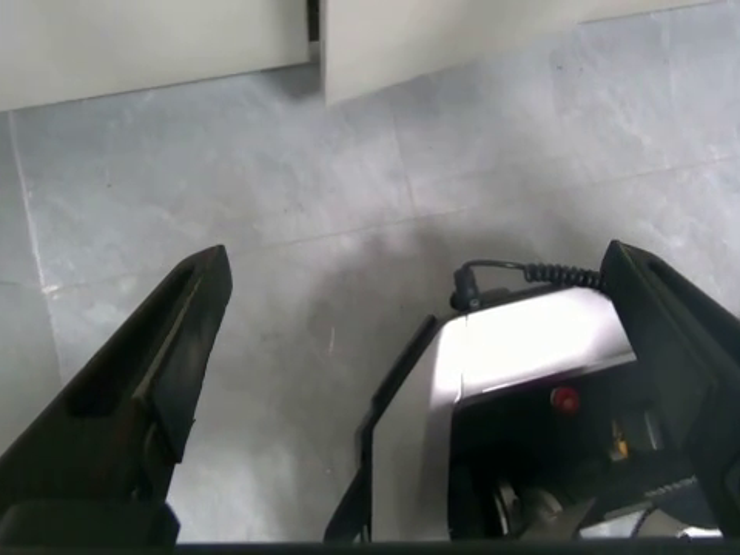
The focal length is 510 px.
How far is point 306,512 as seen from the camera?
773 mm

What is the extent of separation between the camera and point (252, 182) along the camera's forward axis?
78.2 cm

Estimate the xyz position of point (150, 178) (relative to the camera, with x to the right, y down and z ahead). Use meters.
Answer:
(-0.333, -0.151, 0.767)

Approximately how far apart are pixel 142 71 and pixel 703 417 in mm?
689

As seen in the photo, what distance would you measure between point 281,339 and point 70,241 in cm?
34.6

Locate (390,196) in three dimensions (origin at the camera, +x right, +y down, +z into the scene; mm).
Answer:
(33, -129, 802)

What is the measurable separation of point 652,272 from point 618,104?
87.5cm

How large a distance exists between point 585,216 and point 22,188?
2.866 ft

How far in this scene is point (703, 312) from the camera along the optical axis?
0.103 metres

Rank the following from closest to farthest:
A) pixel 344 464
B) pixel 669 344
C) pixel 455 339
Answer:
pixel 669 344
pixel 455 339
pixel 344 464

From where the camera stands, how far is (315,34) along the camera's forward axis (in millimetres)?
630

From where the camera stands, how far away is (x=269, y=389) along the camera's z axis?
77.2 centimetres

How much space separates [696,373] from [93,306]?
0.820 m

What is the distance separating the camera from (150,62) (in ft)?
1.988

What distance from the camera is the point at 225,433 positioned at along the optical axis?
0.764m

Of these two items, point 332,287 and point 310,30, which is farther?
point 332,287

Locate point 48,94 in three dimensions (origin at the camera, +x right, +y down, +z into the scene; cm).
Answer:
(-39.8, -22.6, 62.6)

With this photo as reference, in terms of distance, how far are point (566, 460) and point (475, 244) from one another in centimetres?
37.0

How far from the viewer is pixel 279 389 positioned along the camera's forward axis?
2.537ft

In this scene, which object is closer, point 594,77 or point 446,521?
point 446,521

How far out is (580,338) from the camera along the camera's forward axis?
1.831 ft

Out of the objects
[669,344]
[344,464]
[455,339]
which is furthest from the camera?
[344,464]

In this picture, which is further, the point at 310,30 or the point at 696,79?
the point at 696,79
